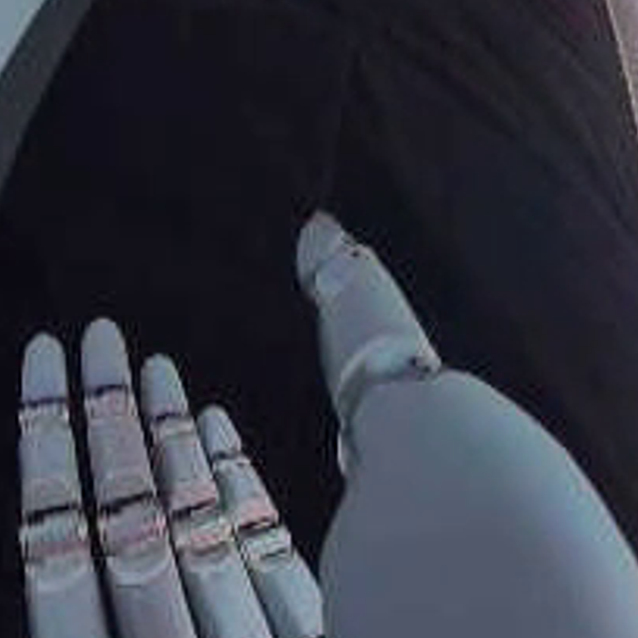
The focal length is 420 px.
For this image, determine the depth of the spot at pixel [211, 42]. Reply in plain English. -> In camera coordinates, the spot at pixel [211, 42] has a depth of 719 mm.
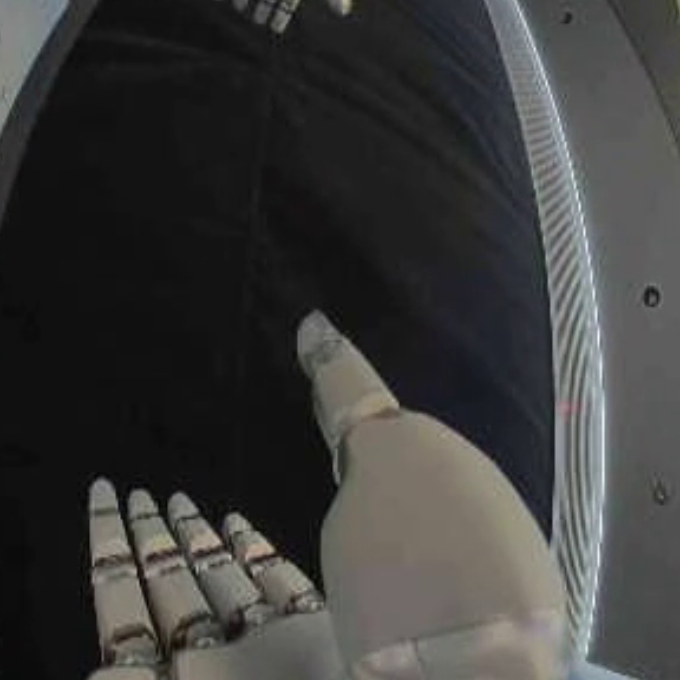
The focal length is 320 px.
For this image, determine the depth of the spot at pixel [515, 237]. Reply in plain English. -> In camera coordinates, the spot at pixel [515, 237] has a depth of 1106 mm.
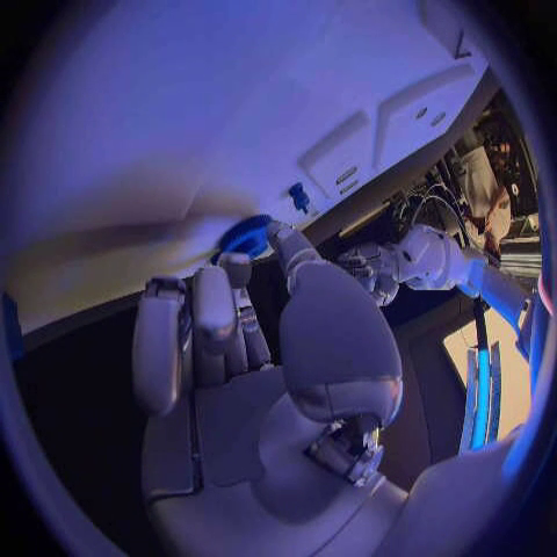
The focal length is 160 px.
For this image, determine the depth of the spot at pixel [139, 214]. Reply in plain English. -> In camera coordinates, the spot at pixel [139, 214] has a depth of 61 mm.
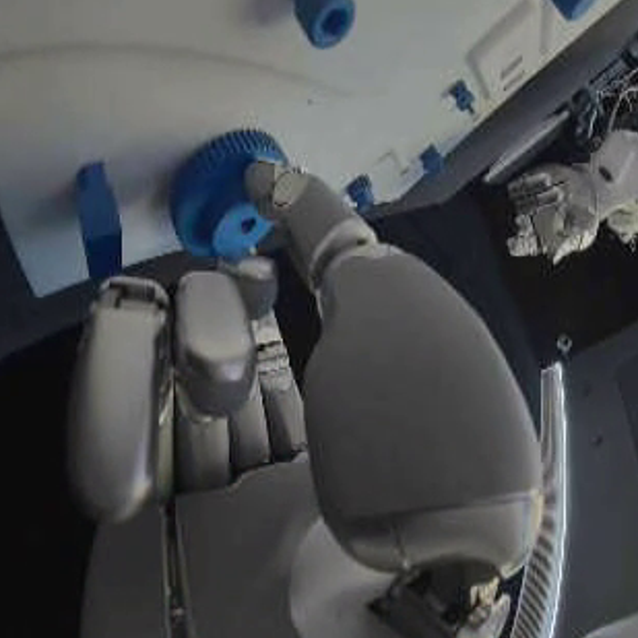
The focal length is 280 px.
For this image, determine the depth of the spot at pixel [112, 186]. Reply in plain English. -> In camera coordinates, the spot at pixel [112, 186] has a depth of 83 mm.
